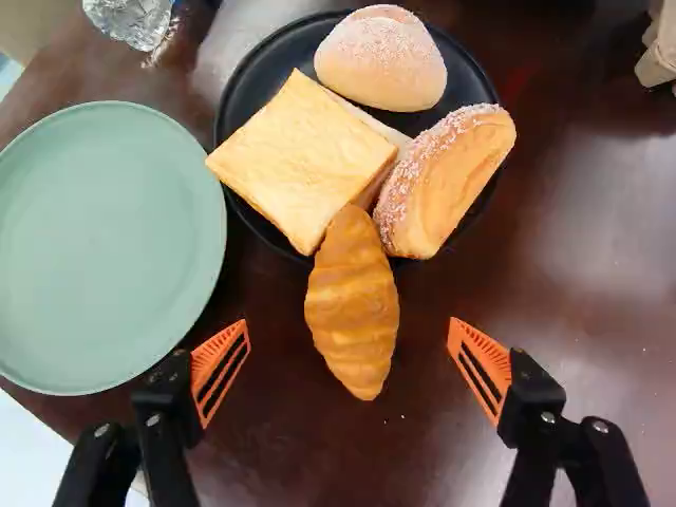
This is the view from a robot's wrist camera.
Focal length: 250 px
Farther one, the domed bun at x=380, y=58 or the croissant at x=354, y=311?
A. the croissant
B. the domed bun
B
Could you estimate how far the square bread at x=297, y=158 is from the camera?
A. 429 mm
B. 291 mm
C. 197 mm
C
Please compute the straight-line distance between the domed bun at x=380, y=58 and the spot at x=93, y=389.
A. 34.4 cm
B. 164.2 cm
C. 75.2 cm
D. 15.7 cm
A
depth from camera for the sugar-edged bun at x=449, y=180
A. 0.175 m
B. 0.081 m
A
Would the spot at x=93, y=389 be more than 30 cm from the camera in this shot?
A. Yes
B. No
B
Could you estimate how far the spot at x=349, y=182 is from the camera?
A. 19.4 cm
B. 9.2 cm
A
